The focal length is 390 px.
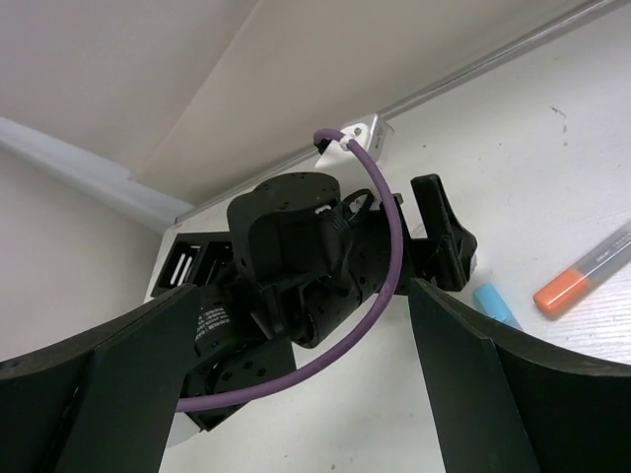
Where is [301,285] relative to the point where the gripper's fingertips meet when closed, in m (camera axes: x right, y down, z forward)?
(-0.005, 0.011, 0.105)

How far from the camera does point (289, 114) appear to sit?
0.690 meters

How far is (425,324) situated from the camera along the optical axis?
0.416 ft

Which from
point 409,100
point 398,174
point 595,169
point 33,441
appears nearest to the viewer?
point 33,441

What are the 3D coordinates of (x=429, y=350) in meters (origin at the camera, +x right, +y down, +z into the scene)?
(0.035, 0.035, 0.122)

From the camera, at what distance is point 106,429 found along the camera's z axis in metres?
0.084

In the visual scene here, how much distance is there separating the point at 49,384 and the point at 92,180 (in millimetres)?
997

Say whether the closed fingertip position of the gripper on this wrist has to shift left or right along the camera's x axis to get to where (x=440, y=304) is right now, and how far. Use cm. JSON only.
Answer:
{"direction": "right", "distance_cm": 4.1}

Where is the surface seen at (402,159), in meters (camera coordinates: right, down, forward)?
(0.124, -0.117, 0.567)

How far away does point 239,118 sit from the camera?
0.706m

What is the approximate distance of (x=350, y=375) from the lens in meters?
0.461

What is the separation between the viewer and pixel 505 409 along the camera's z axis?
0.240ft

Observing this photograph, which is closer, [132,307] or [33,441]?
[33,441]

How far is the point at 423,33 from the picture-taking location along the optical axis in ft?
1.798

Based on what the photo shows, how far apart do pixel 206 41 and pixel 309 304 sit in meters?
0.490

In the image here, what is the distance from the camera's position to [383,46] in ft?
1.862

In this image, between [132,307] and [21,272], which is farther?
[132,307]

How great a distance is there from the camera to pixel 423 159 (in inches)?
21.37

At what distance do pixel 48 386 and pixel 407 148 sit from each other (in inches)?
22.01

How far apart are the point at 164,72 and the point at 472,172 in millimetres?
507

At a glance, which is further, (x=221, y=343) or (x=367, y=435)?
(x=367, y=435)

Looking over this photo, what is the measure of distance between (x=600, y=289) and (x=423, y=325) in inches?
12.02

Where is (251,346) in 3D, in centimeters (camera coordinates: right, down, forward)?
(-4.1, 6.6, 24.1)

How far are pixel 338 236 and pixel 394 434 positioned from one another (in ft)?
0.855

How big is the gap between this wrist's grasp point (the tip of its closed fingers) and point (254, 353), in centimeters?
10.7

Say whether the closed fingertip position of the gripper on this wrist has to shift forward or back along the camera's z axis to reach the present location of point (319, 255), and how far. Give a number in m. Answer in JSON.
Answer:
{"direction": "forward", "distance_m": 0.101}

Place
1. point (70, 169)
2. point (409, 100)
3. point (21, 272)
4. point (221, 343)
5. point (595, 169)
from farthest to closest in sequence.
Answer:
point (70, 169) → point (21, 272) → point (409, 100) → point (595, 169) → point (221, 343)
